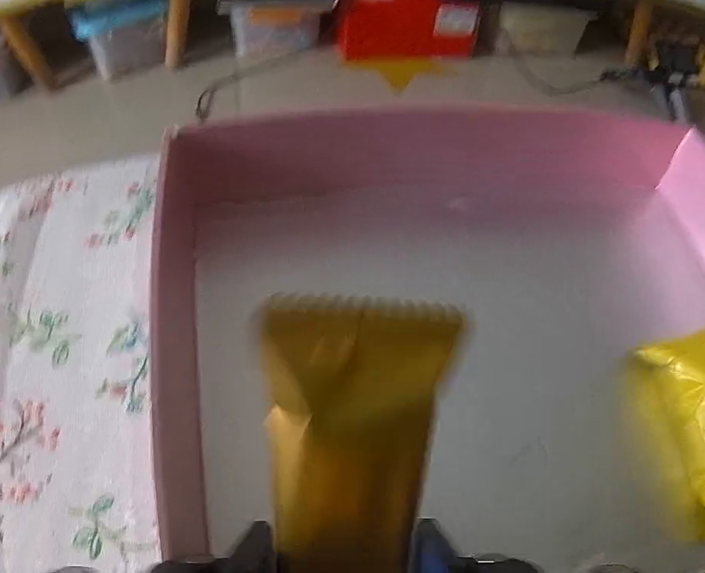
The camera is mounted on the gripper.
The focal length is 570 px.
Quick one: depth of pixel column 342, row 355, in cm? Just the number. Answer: 9.9
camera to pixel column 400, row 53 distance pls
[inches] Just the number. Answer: 37.0
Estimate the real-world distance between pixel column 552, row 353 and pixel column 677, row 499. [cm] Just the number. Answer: 7.5
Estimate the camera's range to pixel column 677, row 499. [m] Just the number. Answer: 0.177
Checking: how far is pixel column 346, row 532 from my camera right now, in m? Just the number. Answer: 0.104
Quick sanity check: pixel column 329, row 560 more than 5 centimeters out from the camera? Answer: yes
